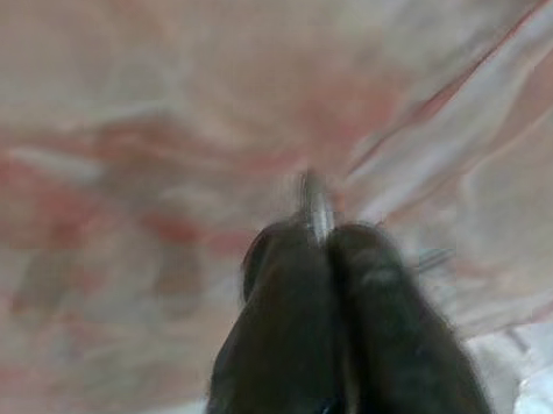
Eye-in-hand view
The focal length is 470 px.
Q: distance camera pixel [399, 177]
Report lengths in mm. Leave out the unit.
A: 211
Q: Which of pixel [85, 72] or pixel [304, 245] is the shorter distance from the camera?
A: pixel [304, 245]
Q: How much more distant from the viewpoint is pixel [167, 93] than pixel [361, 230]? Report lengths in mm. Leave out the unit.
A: 66
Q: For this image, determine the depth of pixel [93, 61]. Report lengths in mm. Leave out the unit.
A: 133
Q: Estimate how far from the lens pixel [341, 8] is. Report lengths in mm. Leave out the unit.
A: 134
